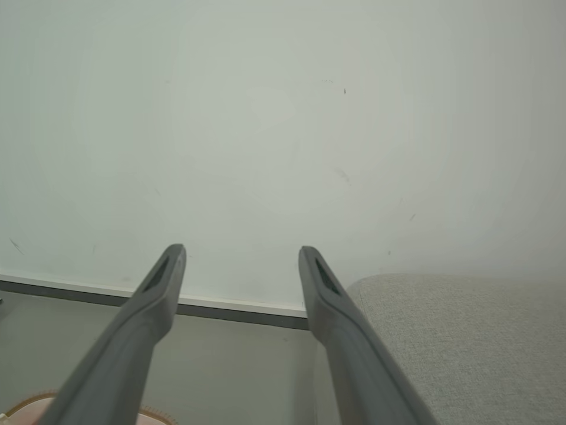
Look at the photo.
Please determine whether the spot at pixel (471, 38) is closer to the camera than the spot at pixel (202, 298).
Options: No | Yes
Yes
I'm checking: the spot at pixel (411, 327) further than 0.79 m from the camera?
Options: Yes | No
No
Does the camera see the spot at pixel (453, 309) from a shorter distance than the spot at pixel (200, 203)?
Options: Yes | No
Yes
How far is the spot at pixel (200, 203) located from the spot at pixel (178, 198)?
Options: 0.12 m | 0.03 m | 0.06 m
0.06 m
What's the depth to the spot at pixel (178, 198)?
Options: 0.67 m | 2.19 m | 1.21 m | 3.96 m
0.67 m
